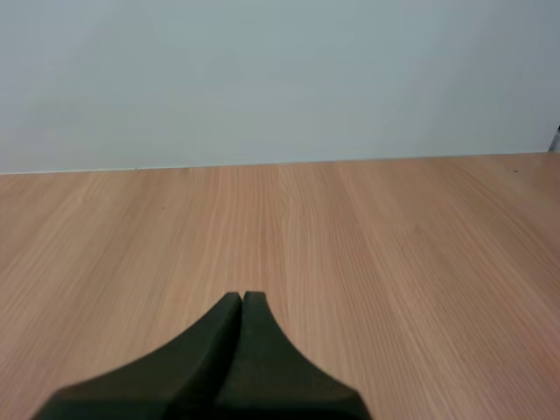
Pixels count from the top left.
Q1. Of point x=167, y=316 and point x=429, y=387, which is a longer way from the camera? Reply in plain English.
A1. Point x=167, y=316 is further.

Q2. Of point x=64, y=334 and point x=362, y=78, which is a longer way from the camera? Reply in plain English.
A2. Point x=362, y=78 is further.

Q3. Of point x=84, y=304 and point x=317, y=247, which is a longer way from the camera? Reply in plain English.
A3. Point x=317, y=247 is further.

